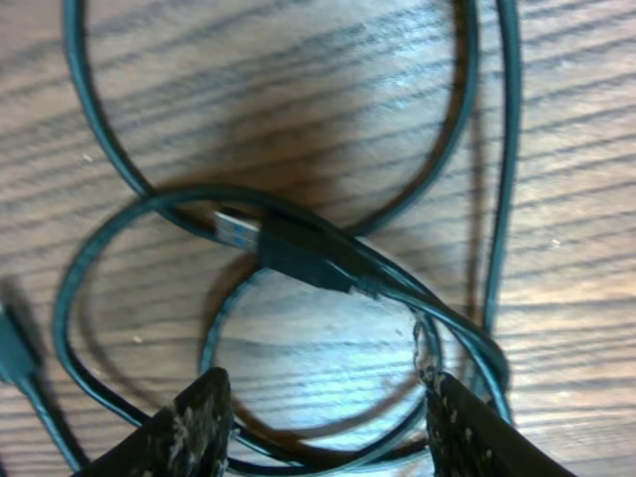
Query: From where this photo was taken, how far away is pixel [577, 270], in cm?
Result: 13.3cm
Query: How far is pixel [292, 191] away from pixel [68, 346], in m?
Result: 0.090m
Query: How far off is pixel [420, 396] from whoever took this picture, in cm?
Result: 14.6cm
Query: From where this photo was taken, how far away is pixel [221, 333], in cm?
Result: 14.0cm
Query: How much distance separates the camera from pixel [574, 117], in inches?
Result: 4.7in
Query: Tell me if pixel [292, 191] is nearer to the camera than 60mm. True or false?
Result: false
